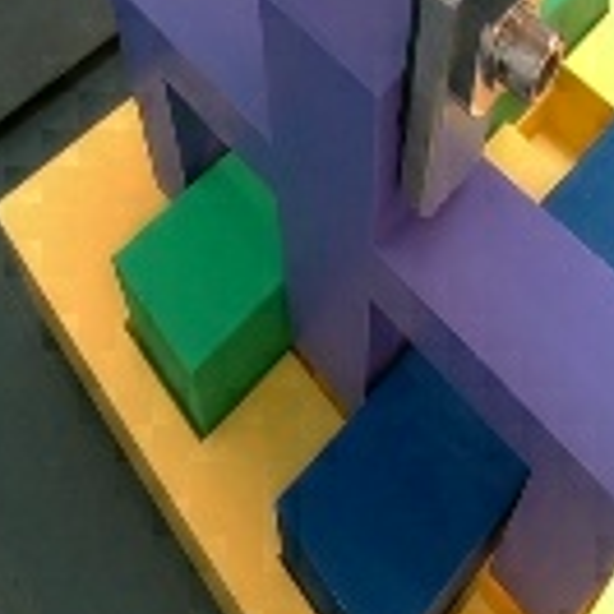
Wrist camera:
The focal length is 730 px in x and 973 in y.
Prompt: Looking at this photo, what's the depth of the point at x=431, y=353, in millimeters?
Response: 150 millimeters.

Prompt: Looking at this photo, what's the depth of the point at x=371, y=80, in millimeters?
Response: 119 millimeters.

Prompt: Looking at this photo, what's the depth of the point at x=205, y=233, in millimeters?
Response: 201 millimeters.

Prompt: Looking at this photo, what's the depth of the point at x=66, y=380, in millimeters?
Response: 276 millimeters.

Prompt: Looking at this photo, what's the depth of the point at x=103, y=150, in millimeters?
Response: 252 millimeters.

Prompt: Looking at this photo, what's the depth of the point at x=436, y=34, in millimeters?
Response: 108 millimeters.

